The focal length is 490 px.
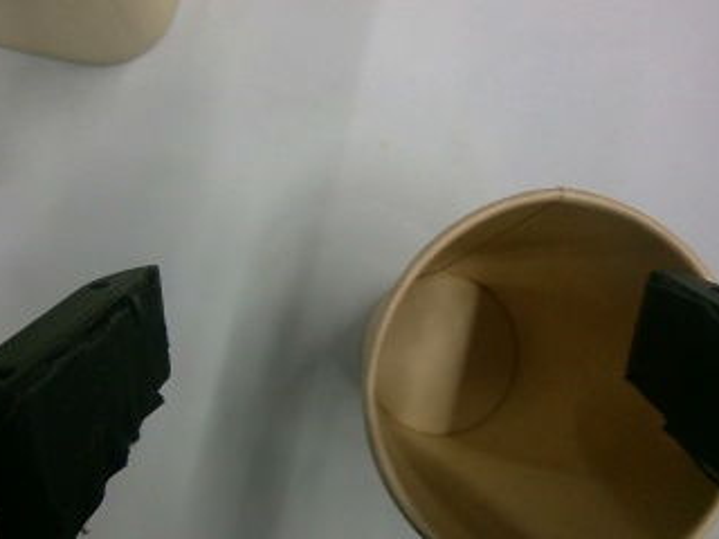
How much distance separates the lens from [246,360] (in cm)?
15.6

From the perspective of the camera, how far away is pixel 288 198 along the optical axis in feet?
0.534

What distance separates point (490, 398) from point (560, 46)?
0.133 metres

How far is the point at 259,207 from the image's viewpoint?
0.528 ft

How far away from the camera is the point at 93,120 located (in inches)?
6.11

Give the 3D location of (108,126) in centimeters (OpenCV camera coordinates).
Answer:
(-8.2, -4.6, 15.6)

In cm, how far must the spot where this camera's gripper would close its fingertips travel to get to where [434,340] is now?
5.4

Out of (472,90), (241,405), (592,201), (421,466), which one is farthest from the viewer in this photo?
(472,90)

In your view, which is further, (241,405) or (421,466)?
(241,405)

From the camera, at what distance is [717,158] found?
190 millimetres

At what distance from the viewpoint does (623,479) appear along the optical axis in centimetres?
10.3

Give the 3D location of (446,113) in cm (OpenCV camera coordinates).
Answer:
(3.1, -5.6, 17.4)

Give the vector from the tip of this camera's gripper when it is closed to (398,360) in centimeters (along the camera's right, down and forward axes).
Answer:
(0.4, 2.3, 4.6)

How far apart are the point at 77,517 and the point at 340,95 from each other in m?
0.144

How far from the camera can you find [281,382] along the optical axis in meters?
0.157

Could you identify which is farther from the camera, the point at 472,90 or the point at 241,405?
the point at 472,90

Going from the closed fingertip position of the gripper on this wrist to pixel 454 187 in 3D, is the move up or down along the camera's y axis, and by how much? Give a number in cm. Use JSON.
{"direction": "up", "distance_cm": 3.5}

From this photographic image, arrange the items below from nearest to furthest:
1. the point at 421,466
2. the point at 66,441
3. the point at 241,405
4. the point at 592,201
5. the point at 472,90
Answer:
1. the point at 66,441
2. the point at 592,201
3. the point at 421,466
4. the point at 241,405
5. the point at 472,90

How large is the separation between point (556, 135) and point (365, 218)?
79 millimetres

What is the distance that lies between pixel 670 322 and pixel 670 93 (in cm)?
16.2

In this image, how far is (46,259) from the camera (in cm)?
14.9

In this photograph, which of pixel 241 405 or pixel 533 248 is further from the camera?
pixel 241 405

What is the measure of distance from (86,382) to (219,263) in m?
0.093

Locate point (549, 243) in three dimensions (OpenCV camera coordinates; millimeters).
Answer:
(46, -6, 118)

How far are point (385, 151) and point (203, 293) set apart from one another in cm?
7.8

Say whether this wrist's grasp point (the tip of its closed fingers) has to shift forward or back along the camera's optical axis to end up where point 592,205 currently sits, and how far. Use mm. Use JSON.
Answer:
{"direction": "back", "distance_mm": 23}

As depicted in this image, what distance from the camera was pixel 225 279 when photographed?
0.516ft
